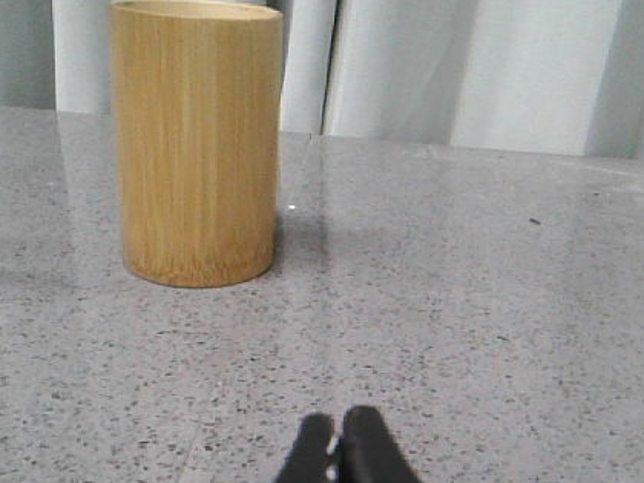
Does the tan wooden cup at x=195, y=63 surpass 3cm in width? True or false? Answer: True.
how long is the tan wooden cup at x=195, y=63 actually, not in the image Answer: 14.2cm.
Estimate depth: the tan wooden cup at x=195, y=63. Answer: 32.7cm.
